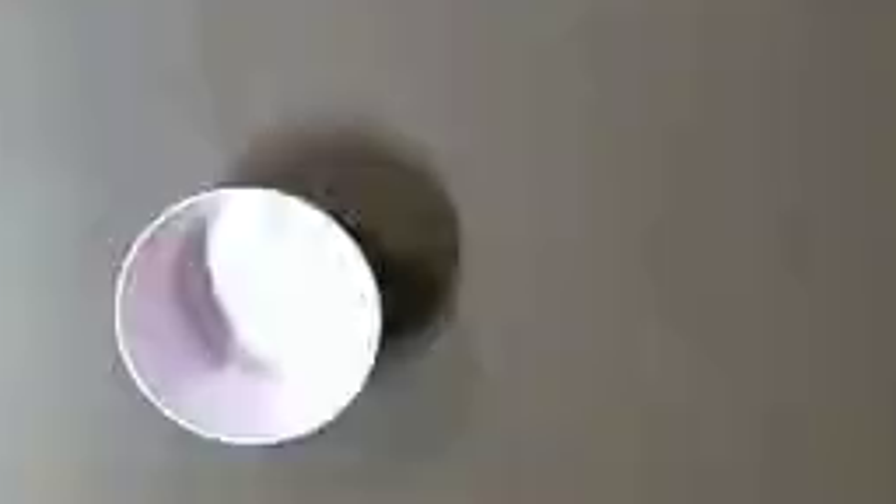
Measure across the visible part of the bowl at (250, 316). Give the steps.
True size ≈ 11.8 cm
Opposite edges: (248, 187), (248, 446)
Apparent size = 446 - 187 = 259 px
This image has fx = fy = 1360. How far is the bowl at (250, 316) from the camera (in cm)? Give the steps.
Distance from the camera = focal length · true size / apparent size = 1360 · 11.8 / 259 = 62.0 cm
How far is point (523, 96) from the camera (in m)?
0.637
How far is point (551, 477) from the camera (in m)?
0.667
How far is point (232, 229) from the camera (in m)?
0.646
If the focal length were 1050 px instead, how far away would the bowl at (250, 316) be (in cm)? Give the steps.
Distance from the camera = focal length · true size / apparent size = 1050 · 11.8 / 259 = 47.8 cm
